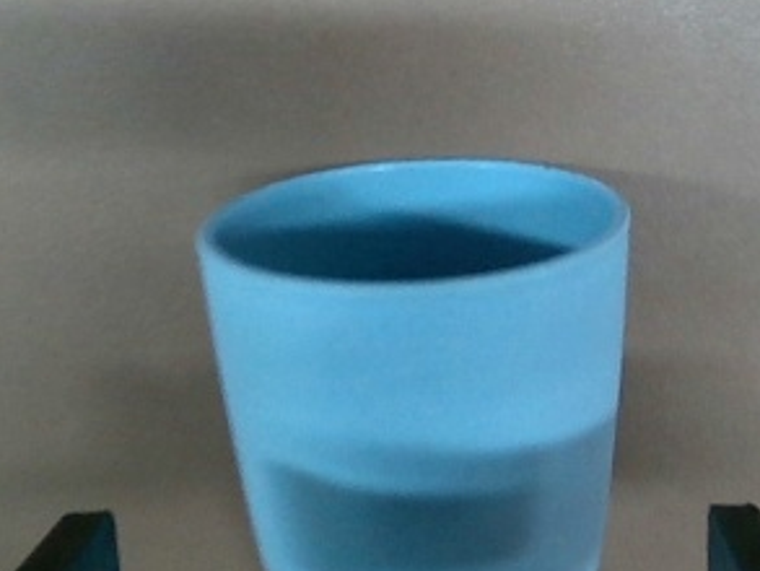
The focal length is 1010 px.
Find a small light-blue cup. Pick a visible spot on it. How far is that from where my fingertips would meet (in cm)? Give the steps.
Where the fingertips would meet: pixel (417, 541), depth ~ 16.4 cm
Small light-blue cup: pixel (416, 315), depth ~ 16.1 cm
Forward = object depth - fingertip depth = 16.1 - 16.4 = -0.3 cm
Right of the fingertips ~ 0.0 cm
Down from the fingertips ~ -3.7 cm
Straight-line distance = sqrt(forward**2 + right**2 + down**2) = sqrt((-0.3)**2 + 0.0**2 + (-3.7)**2) = 3.7 cm
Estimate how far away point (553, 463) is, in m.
0.179
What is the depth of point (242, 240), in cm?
20.6
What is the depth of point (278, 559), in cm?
18.8
